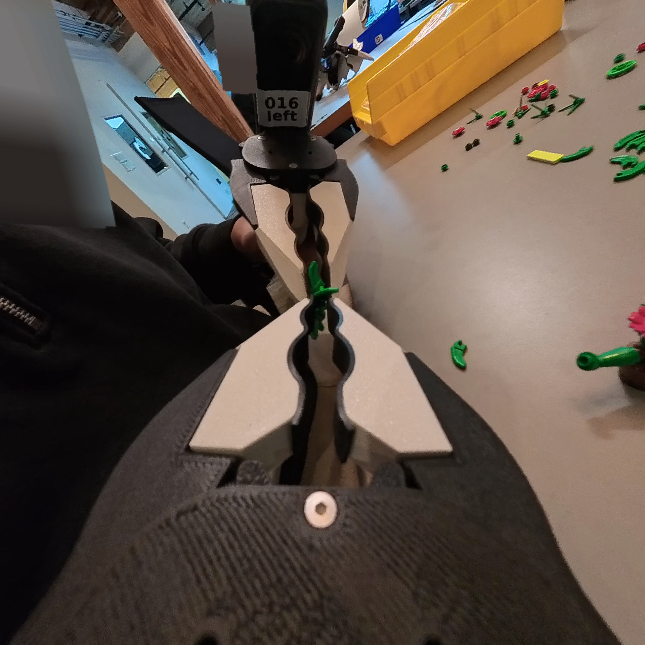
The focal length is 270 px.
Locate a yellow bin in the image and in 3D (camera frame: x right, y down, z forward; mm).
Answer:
[436, 77], at (172, -371, 409)

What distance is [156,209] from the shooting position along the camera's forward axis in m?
3.707

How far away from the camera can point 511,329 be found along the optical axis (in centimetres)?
15.7

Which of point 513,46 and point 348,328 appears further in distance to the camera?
point 513,46

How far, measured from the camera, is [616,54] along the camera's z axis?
0.901 ft

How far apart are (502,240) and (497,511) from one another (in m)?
0.207

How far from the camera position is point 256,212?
0.177m

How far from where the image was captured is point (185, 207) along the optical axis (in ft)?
14.278

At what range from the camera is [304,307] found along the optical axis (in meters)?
0.119

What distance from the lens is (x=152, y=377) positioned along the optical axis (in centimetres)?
18.9

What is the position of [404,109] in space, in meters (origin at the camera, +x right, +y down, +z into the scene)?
(0.132, -0.341, 0.433)

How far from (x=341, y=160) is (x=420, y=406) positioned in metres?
0.208

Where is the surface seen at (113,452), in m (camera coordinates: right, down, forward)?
(-0.115, 0.072, 0.149)

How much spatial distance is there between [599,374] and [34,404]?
0.272 metres

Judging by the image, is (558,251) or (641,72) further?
(641,72)

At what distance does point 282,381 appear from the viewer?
0.082m

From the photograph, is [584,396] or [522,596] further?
[584,396]
